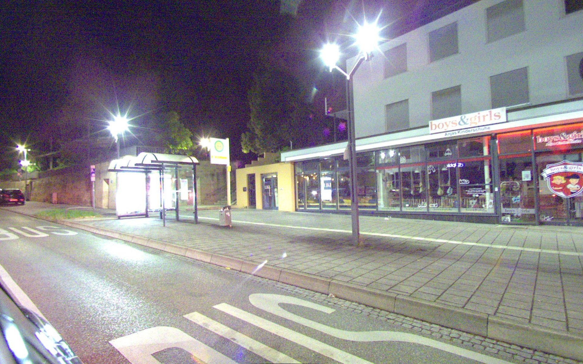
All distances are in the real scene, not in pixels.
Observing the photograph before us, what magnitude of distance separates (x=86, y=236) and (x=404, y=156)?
39.0 feet

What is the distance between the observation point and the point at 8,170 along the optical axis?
176 feet

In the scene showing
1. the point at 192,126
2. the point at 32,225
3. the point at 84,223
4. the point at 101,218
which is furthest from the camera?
the point at 192,126

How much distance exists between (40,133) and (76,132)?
10.7 metres

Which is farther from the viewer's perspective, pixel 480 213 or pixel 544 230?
pixel 480 213

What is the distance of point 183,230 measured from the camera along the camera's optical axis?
34.2 ft

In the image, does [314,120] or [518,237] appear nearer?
[518,237]

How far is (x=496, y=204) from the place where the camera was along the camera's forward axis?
10191 mm

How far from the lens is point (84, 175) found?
25674 mm

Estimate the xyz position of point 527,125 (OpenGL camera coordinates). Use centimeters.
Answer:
(744, 167, -937)

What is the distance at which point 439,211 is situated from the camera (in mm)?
11383

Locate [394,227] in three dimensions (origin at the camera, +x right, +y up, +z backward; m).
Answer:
(3.49, -1.48, -9.79)

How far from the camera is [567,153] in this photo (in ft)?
29.3

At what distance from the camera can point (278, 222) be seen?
12.4 m

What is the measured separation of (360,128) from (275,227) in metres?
9.96

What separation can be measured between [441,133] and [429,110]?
4874mm

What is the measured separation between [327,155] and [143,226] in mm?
8664

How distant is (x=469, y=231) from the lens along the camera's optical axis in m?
8.71

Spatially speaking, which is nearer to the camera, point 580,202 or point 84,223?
point 580,202

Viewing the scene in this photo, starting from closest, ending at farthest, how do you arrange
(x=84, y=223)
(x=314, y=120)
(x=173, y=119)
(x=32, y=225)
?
(x=84, y=223)
(x=32, y=225)
(x=314, y=120)
(x=173, y=119)

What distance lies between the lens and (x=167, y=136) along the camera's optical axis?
104ft

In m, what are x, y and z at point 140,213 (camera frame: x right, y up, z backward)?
(-7.24, -1.55, -14.95)

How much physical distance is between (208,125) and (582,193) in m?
58.4
